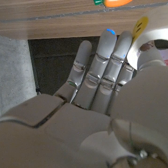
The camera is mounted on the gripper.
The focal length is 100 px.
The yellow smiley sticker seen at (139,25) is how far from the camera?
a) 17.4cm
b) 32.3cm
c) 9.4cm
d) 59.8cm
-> c
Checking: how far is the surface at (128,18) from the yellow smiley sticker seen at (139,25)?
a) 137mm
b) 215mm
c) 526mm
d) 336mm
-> d
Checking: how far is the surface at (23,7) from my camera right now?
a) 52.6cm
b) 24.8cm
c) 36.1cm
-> c
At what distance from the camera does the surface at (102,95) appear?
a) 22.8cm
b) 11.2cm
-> b
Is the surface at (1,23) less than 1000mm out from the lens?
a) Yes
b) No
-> a
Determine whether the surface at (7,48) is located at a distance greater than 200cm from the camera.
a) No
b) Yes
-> a
